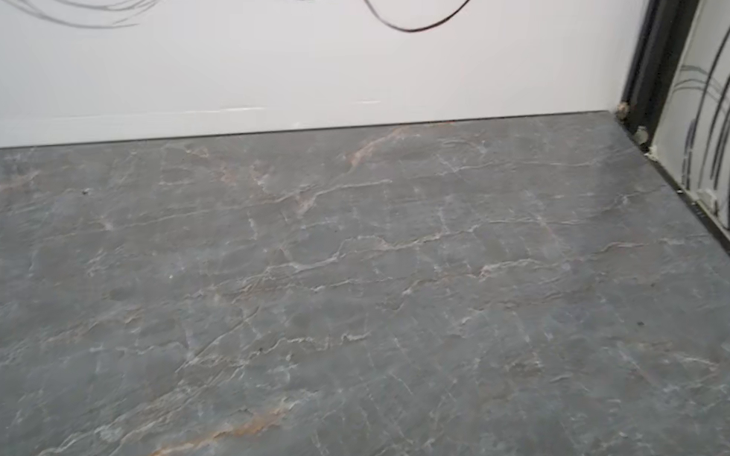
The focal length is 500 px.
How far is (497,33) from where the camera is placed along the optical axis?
44.9cm

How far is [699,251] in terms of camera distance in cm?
30.7

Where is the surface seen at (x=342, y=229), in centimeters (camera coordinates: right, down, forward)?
(-1.4, 0.1, 34.7)

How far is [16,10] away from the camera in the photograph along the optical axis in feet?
1.45

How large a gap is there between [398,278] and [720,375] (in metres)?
0.18

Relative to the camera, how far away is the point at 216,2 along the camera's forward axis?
1.432ft

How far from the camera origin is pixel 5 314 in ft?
1.00

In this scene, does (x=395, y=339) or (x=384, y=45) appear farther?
(x=384, y=45)

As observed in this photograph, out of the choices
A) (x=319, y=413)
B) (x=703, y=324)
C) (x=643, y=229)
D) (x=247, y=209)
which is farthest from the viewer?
(x=247, y=209)

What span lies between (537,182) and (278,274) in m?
0.20

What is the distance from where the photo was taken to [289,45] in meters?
0.45

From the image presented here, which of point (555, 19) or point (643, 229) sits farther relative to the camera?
point (555, 19)

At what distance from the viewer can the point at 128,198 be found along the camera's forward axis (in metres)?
0.39

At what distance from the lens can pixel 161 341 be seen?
28.1cm

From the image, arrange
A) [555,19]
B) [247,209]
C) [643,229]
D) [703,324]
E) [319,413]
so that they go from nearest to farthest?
[319,413], [703,324], [643,229], [247,209], [555,19]

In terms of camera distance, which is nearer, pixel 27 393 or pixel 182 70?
pixel 27 393

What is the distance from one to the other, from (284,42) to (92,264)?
0.24 metres

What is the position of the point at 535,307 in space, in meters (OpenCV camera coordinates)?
(0.100, 0.043, 0.282)

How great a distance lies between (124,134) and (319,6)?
220mm

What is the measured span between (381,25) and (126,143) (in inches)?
9.50

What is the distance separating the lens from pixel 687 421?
0.734 ft

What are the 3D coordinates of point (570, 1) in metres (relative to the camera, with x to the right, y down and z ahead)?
(0.183, -0.185, 0.435)

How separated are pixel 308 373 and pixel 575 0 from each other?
0.38 m
